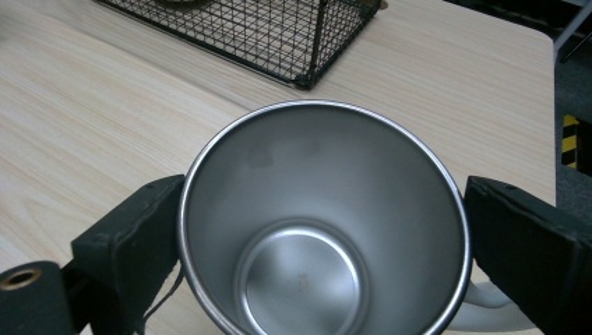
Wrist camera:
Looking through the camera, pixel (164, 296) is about 177 mm away.
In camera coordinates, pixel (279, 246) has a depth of 117 mm.
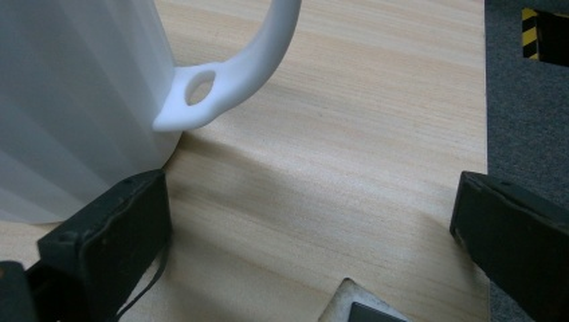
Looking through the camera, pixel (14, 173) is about 66 mm away.
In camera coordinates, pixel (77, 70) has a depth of 60 mm.
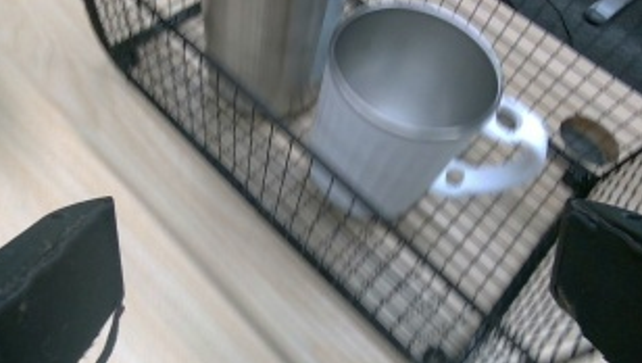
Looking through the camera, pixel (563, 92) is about 396 mm away.
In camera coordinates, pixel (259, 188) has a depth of 298 mm.
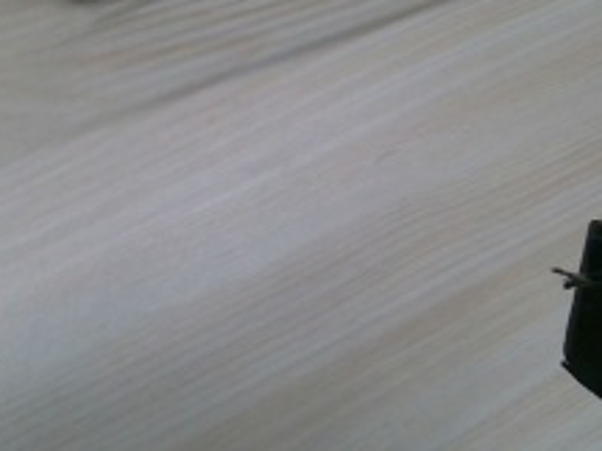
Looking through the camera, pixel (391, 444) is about 143 mm away.
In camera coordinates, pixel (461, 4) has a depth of 231 mm.
